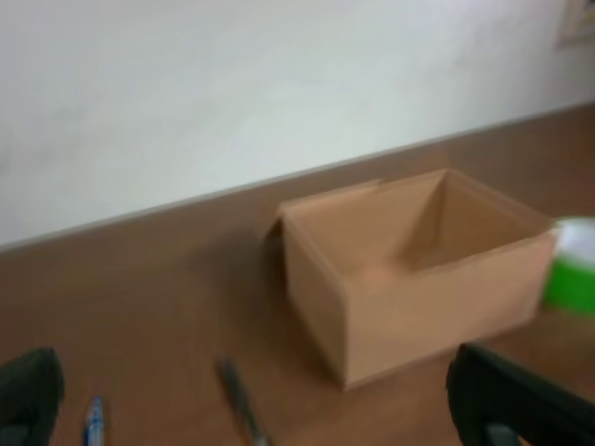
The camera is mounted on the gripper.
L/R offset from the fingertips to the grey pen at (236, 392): Left by 2.0 cm.
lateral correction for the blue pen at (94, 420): Left by 13.6 cm.
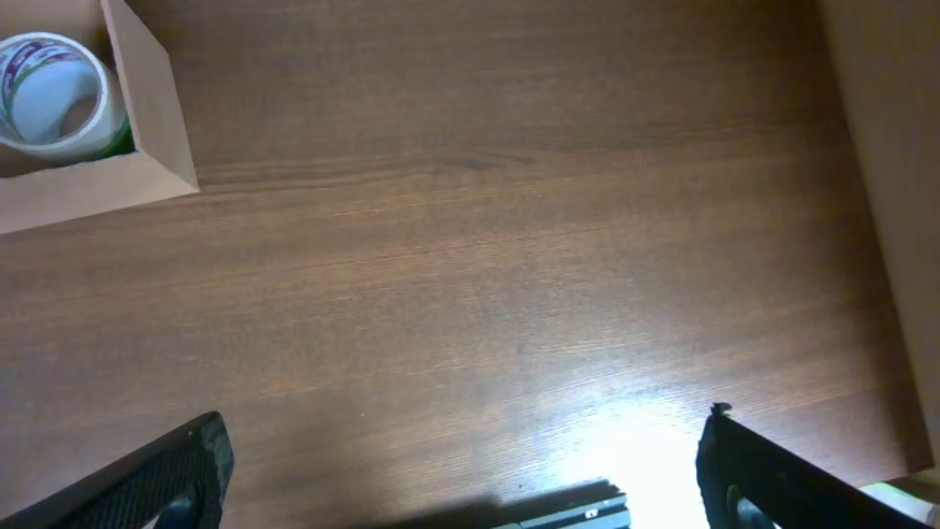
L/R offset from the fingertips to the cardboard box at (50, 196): Left by 30.9 cm.
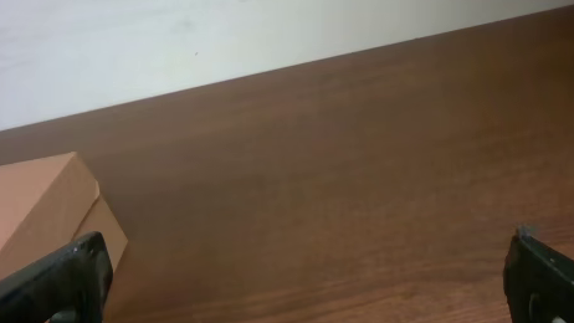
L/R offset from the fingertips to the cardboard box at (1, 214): Left by 19.0 cm.
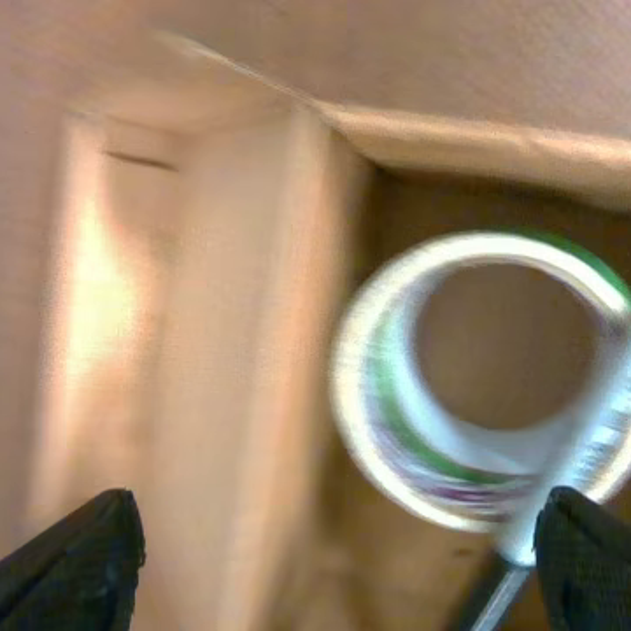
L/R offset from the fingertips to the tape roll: Right by 3.4 cm.
